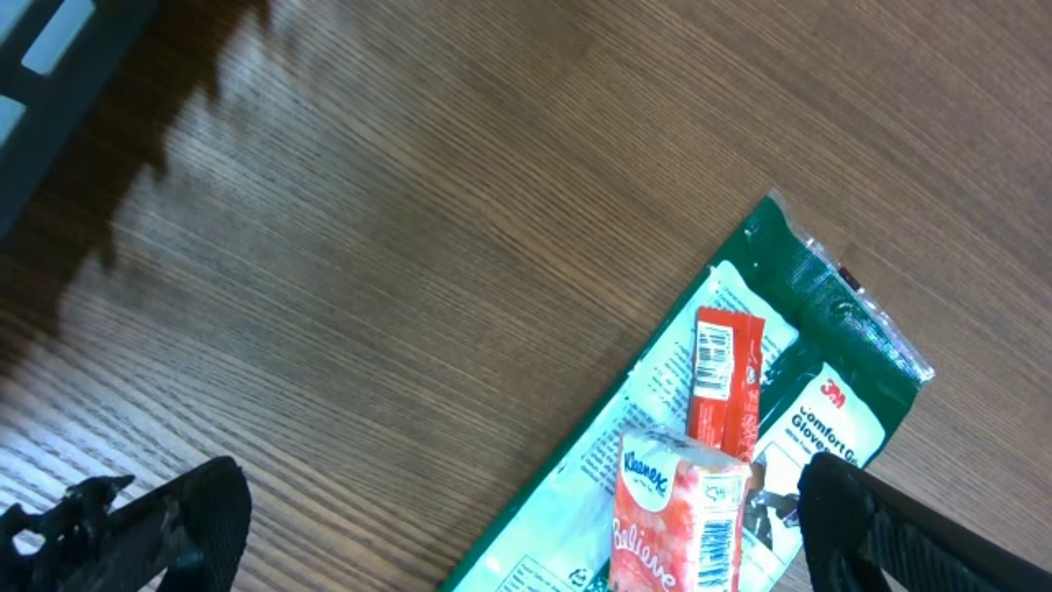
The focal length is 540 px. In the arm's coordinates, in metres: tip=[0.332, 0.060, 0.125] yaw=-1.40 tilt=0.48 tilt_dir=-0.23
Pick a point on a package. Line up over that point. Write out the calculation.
Package: at (681, 479)
Going straight down, the gripper lands at: (461, 371)
Offset right in the picture: about 0.073 m
Offset up in the picture: about -0.031 m
Picture right, in the arm's axes = (cos(yaw), sin(yaw)) = (cos(-1.40), sin(-1.40)) = (0.170, -0.985)
Picture up, in the arm's axes = (-sin(yaw), cos(yaw)) = (0.985, 0.170)
Move = offset right * picture right + offset up * picture up = 0.073 * (0.170, -0.985) + (-0.031) * (0.985, 0.170) = (-0.018, -0.077) m
New position = tip + move = (0.332, 0.060) + (-0.018, -0.077) = (0.314, -0.017) m
Distance to move = sqrt((-0.018)^2 + (-0.077)^2) = 0.079 m
Lined up before moving (within 0.02 m)? 0.079 >= 0.02, so no
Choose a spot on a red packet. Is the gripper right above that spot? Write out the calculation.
Red packet: at (729, 359)
Going straight down, the gripper lands at: (461, 371)
Offset right in the picture: about 0.113 m
Offset up in the picture: about 0.007 m
Picture right, in the arm's axes = (cos(yaw), sin(yaw)) = (cos(-1.40), sin(-1.40)) = (0.170, -0.985)
Picture up, in the arm's axes = (-sin(yaw), cos(yaw)) = (0.985, 0.170)
Move = offset right * picture right + offset up * picture up = 0.113 * (0.170, -0.985) + 0.007 * (0.985, 0.170) = (0.026, -0.110) m
New position = tip + move = (0.332, 0.060) + (0.026, -0.110) = (0.358, -0.050) m
Distance to move = sqrt(0.026^2 + (-0.110)^2) = 0.113 m
Lined up (within 0.02 m)? 0.113 >= 0.02, so no
